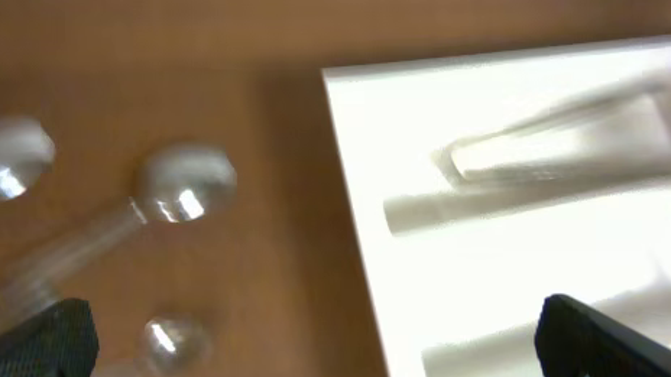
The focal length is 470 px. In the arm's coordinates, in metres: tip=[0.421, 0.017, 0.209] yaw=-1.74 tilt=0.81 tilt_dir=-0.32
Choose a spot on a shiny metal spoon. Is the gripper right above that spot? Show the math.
Shiny metal spoon: pixel (175, 338)
Where the gripper would land: (260, 322)
Gap right in the image ≈ -0.052 m
Gap up in the image ≈ -0.011 m
Image right, in the arm's axes = (cos(yaw), sin(yaw)) = (cos(-1.74), sin(-1.74)) = (-0.168, -0.986)
Image up, in the arm's axes = (-sin(yaw), cos(yaw)) = (0.986, -0.168)
Move = gap right × image right + gap up × image up = -0.052 × (-0.168, -0.986) + (-0.011) × (0.986, -0.168) = (-0.002, 0.053) m
New position = tip + move = (0.421, 0.017) + (-0.002, 0.053) = (0.419, 0.070) m
Distance to move = √((-0.002)² + 0.053²) = 0.053 m
Lined up (within 0.02 m)? 0.053 ≥ 0.02, so no
